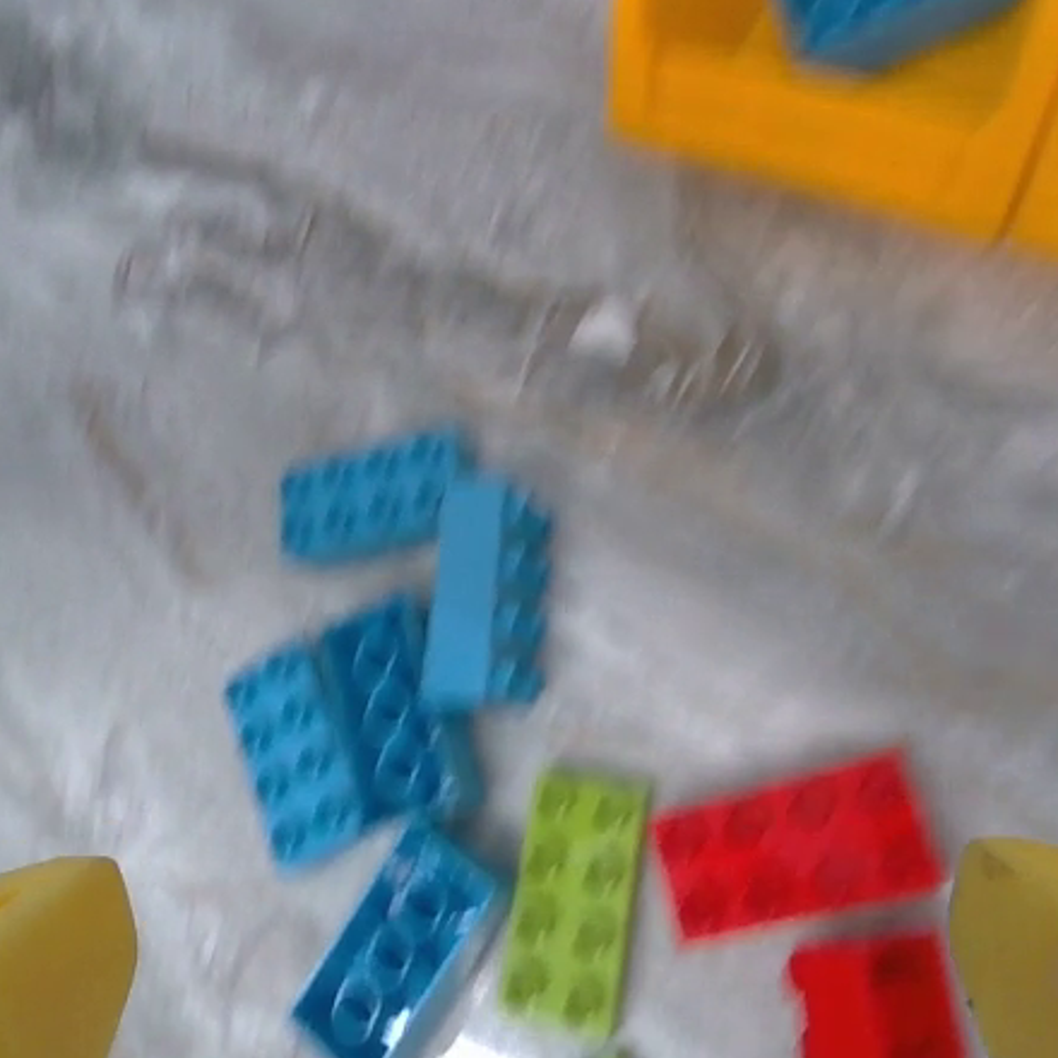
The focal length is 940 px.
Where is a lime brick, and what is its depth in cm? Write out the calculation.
Position in the image: (575, 900)
Opposite edges: (554, 1026), (598, 773)
Span in pixels = sqrt((598 - 554)^2 + (1026 - 773)^2) = 257 px
Physical span ≈ 6.5 cm
Depth = focal length * physical span / span in pixels = 940 * 6.5 / 257 = 23.8 cm
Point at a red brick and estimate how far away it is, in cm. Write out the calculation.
Position in the image: (797, 847)
Opposite edges: (667, 888), (924, 816)
Span in pixels = sqrt((924 - 667)^2 + (888 - 816)^2) = 267 px
Physical span ≈ 6.3 cm
Depth = focal length * physical span / span in pixels = 940 * 6.3 / 267 = 22.2 cm
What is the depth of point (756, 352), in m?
0.279
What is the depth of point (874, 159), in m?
0.242
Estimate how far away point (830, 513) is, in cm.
25.8
